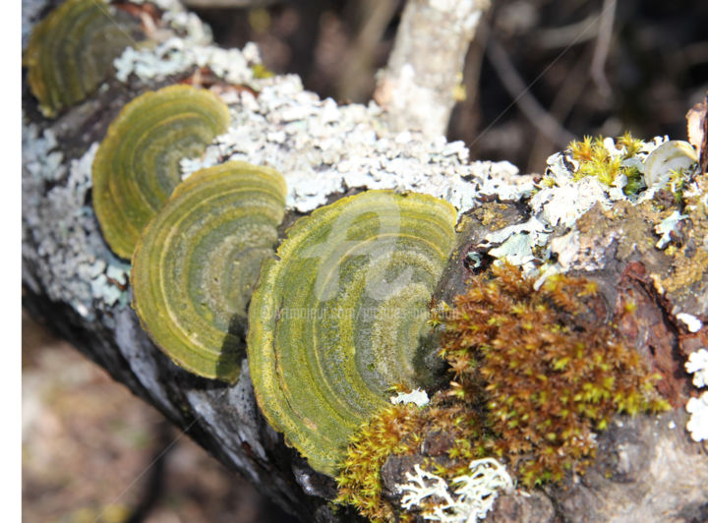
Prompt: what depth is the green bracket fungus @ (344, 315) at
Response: Roughly 6.0 inches from the viewpoint.

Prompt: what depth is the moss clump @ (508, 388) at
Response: Roughly 5.3 inches from the viewpoint.

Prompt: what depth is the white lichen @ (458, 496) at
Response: Roughly 5.6 inches from the viewpoint.

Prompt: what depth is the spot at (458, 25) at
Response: Roughly 9.0 inches from the viewpoint.

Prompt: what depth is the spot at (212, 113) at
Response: Roughly 7.6 inches from the viewpoint.

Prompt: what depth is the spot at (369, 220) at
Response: Roughly 6.2 inches from the viewpoint.

